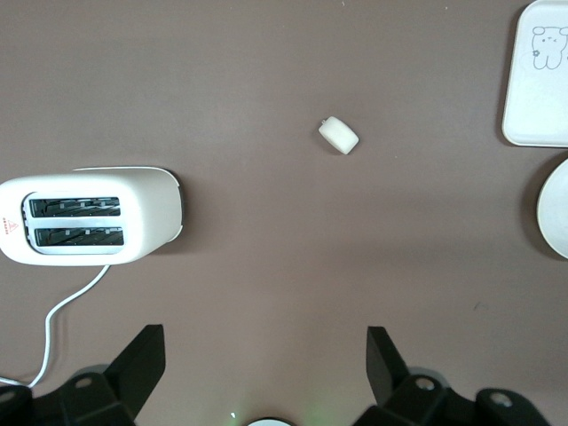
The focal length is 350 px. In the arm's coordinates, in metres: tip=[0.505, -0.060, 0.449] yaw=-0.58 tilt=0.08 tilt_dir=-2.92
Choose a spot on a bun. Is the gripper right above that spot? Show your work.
Bun: at (338, 135)
Spot straight below the gripper: (294, 215)
Error right in the picture ≈ 0.074 m
Error up in the picture ≈ 0.135 m
Picture right, in the arm's axes = (cos(yaw), sin(yaw)) = (cos(-0.58), sin(-0.58)) = (0.836, -0.548)
Picture up, in the arm's axes = (-sin(yaw), cos(yaw)) = (0.548, 0.836)
Move = error right × picture right + error up × picture up = 0.074 × (0.836, -0.548) + 0.135 × (0.548, 0.836) = (0.136, 0.072) m
New position = tip + move = (0.505, -0.060) + (0.136, 0.072) = (0.641, 0.012) m
Distance to move = √(0.136² + 0.072²) = 0.154 m
Lined up (within 0.02 m)? 0.154 ≥ 0.02, so no
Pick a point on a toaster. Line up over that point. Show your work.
Toaster: at (89, 216)
Spot straight below the gripper: (294, 215)
Error right in the picture ≈ -0.281 m
Error up in the picture ≈ 0.023 m
Picture right, in the arm's axes = (cos(yaw), sin(yaw)) = (cos(-0.58), sin(-0.58)) = (0.836, -0.548)
Picture up, in the arm's axes = (-sin(yaw), cos(yaw)) = (0.548, 0.836)
Move = error right × picture right + error up × picture up = -0.281 × (0.836, -0.548) + 0.023 × (0.548, 0.836) = (-0.222, 0.173) m
New position = tip + move = (0.505, -0.060) + (-0.222, 0.173) = (0.283, 0.113) m
Distance to move = √((-0.222)² + 0.173²) = 0.281 m
Lined up to begin with (within 0.02 m)? 0.281 ≥ 0.02, so no
